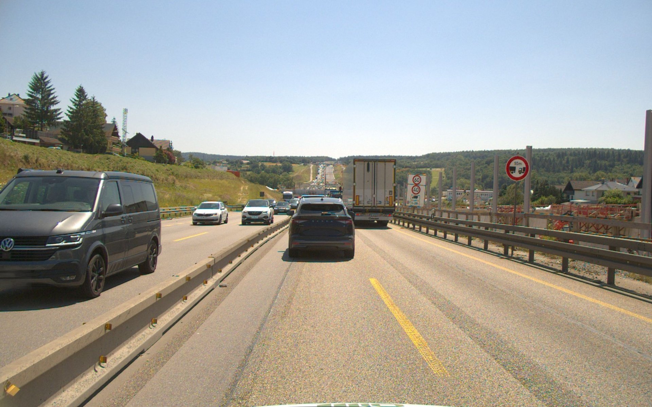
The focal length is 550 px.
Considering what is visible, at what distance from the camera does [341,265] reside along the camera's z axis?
13.3m

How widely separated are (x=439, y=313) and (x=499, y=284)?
3.23 metres

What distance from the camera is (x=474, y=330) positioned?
6731mm

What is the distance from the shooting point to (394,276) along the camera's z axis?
11.4m

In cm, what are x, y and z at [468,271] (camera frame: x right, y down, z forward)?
(310, 154, 1242)

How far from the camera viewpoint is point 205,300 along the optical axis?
27.7 feet

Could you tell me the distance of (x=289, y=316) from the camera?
7.35 m

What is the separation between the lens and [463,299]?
8824 millimetres

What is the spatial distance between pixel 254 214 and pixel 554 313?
29188mm

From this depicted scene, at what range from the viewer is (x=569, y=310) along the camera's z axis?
26.3ft

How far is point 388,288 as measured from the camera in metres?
9.79

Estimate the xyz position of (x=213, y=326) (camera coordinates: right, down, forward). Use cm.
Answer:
(-146, 148, 674)

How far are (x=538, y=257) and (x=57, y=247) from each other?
40.6 feet

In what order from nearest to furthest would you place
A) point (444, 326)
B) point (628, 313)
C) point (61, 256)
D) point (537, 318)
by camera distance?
1. point (444, 326)
2. point (537, 318)
3. point (628, 313)
4. point (61, 256)

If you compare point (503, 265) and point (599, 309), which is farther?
point (503, 265)

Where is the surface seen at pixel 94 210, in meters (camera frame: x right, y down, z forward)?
(-3.95, 0.17, 9.15)

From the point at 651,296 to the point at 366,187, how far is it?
78.9ft

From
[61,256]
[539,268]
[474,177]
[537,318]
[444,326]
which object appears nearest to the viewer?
[444,326]

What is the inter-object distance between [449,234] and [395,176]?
697 centimetres

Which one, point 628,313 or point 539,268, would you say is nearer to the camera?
point 628,313

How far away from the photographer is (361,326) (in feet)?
22.1

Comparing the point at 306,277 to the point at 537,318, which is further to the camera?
the point at 306,277

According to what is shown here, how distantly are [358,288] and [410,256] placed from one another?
20.4 ft
